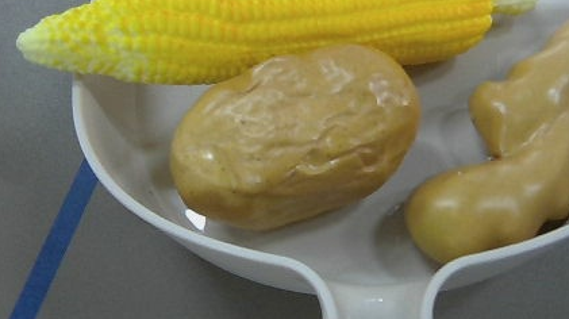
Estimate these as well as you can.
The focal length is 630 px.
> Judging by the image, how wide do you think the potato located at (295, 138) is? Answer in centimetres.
5.6 cm
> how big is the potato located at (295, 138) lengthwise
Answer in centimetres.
8.6 cm
